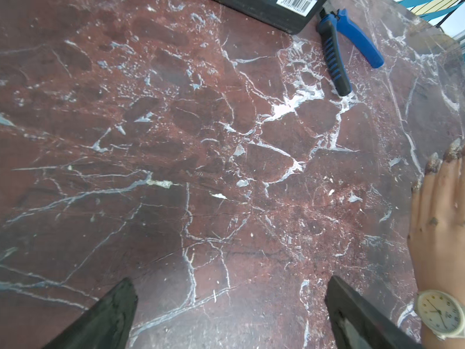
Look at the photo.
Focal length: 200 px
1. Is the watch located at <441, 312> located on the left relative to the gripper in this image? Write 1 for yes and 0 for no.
0
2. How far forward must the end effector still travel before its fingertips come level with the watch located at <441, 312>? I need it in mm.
43
